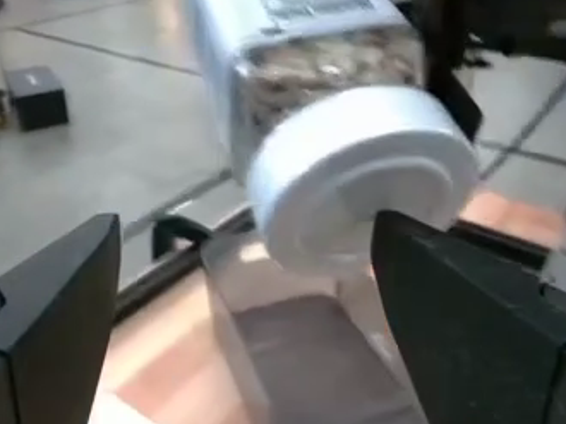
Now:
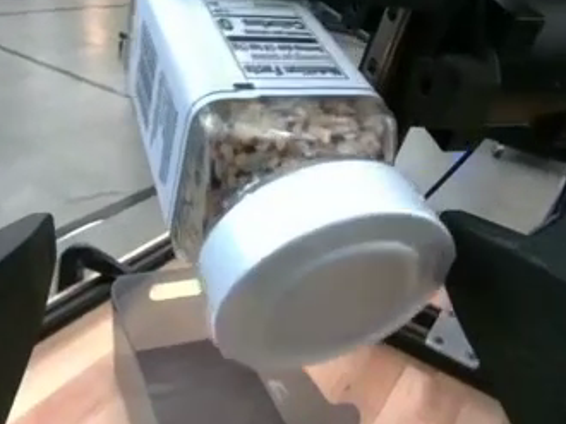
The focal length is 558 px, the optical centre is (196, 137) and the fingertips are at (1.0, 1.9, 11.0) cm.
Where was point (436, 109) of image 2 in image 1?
[493, 21]
